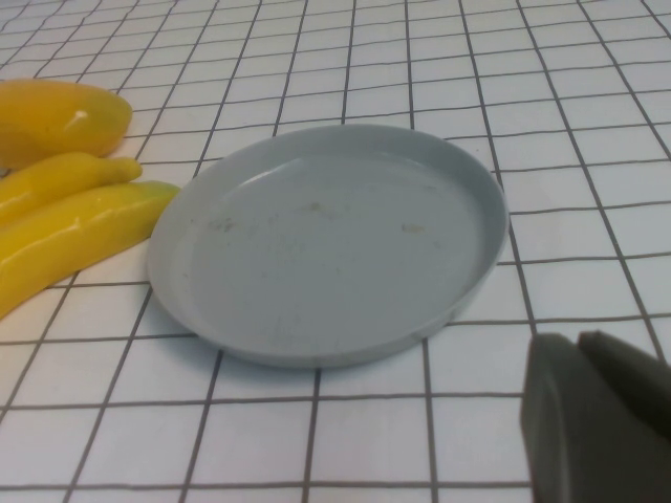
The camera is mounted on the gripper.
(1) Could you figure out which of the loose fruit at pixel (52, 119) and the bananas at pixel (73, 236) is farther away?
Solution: The loose fruit is deeper.
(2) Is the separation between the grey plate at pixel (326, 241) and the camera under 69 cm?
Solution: yes
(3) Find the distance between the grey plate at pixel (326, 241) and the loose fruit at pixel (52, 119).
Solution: The distance is about 20.8 cm.
